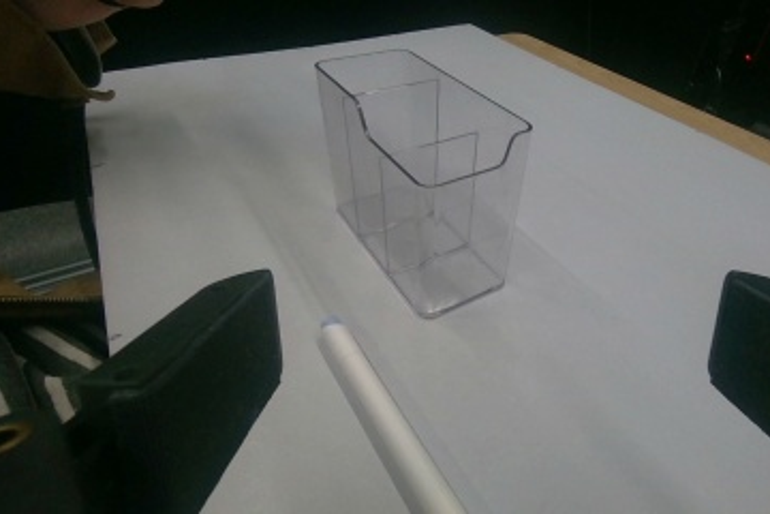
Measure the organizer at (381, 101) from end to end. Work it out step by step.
True size ≈ 15.3 cm
Opposite edges: (417, 57), (455, 307)
Size in pixels = sqrt((455 - 417)^2 + (307 - 57)^2) = 253 px
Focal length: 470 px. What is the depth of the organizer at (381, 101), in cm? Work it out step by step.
Distance from the camera = focal length * true size / size in pixels = 470 * 15.3 / 253 = 28.4 cm
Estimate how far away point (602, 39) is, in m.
1.581
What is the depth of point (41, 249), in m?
1.252
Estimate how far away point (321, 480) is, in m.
0.190
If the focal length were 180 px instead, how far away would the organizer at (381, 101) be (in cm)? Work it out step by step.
Distance from the camera = focal length * true size / size in pixels = 180 * 15.3 / 253 = 10.9 cm
